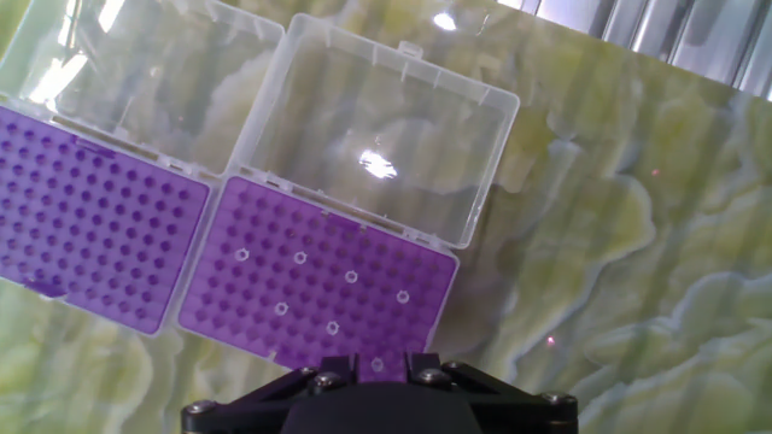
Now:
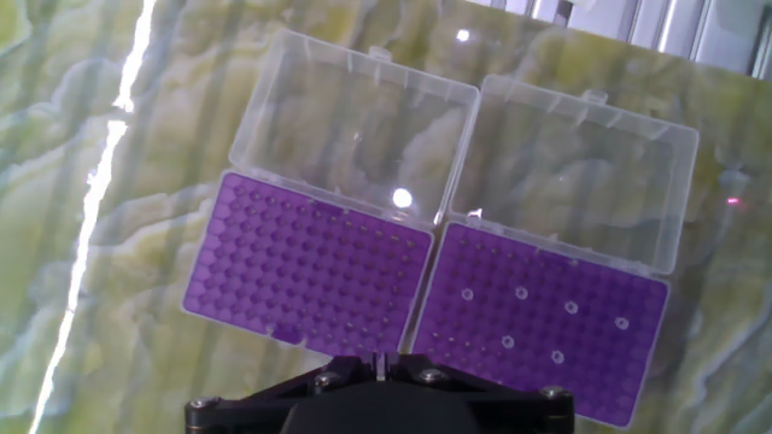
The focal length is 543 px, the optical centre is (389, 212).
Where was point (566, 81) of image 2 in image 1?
[393, 29]
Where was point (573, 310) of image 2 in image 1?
[353, 279]
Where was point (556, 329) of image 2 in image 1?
[335, 299]
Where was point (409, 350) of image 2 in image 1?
[176, 311]
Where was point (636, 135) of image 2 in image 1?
[463, 96]
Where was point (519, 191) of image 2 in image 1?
[336, 147]
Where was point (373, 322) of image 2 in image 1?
[139, 278]
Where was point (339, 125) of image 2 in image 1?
[142, 59]
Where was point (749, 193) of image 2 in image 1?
[580, 166]
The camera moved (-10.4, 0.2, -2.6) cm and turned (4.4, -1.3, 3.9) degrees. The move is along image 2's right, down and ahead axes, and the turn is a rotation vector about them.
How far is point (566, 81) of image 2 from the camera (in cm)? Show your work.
Match in image 1: (393, 29)
Lens distortion: small
Corrected for the turn = (393, 29) rotated by (-4.4, 1.3, -3.9) degrees = (394, 74)
Parallax in x = 394 − 566 = -172 px
Pixels from centre = 394 − 389 = 5 px
Depth = (focal length × move right − pixels from centre × move ahead) ÷ parallax = (543 × (-10.4) − 5 × (-2.6)) ÷ (-172) = (-5647.2 − (-13)) ÷ (-172) = -5634.2 ÷ (-172) = 32.8 cm
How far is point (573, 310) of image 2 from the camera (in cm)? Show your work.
Match in image 1: (353, 279)
Lens distortion: small
Corrected for the turn = (353, 279) rotated by (-4.4, 1.3, -3.9) degrees = (371, 324)
Parallax in x = 371 − 573 = -202 px
Pixels from centre = 371 − 389 = -18 px
Depth = (focal length × move right − pixels from centre × move ahead) ÷ parallax = (543 × (-10.4) − (-18) × (-2.6)) ÷ (-202) = (-5647.2 − 46.8) ÷ (-202) = -5694 ÷ (-202) = 28.2 cm
